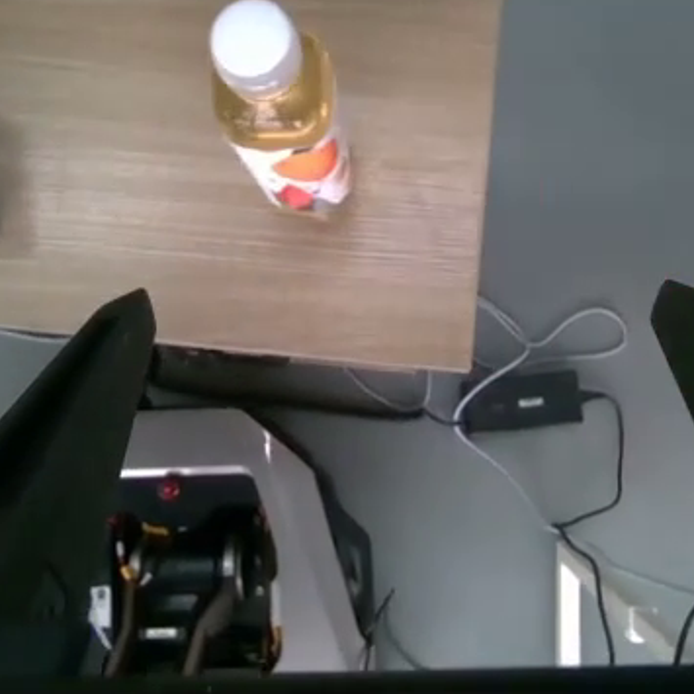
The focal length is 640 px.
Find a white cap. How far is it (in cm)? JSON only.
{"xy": [255, 38], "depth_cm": 30.6}
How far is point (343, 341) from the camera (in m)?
0.445
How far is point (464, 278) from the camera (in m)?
0.452
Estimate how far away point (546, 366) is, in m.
1.150
